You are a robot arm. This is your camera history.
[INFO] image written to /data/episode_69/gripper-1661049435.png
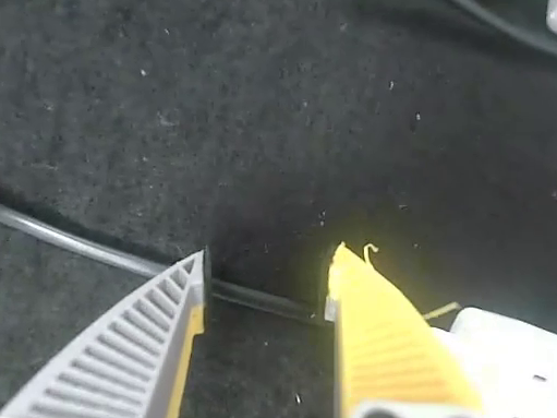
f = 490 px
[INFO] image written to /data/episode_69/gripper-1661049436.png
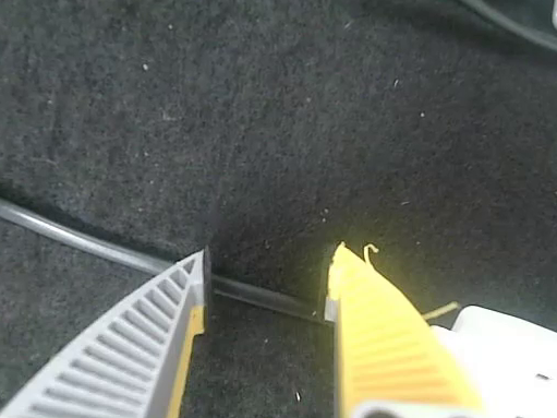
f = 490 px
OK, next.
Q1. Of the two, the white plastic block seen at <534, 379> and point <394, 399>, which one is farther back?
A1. the white plastic block seen at <534, 379>

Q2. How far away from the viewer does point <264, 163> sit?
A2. approx. 0.124 metres

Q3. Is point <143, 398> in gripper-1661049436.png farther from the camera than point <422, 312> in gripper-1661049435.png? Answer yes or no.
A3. no

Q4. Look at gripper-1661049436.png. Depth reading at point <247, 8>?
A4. approx. 0.117 metres

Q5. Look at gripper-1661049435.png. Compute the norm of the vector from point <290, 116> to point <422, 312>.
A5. approx. 0.064 metres

